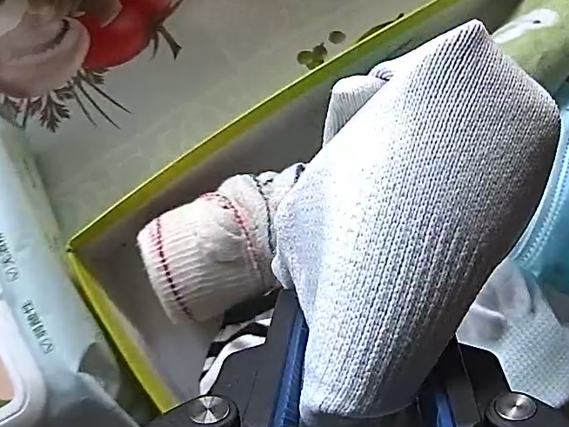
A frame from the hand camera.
Teleop here, how wide is the white sock at pixel (423, 193) so I can set the jaws?
Answer: 0.037 metres
What depth does the camera see the white sock at pixel (423, 193) at?
Answer: 0.084 metres
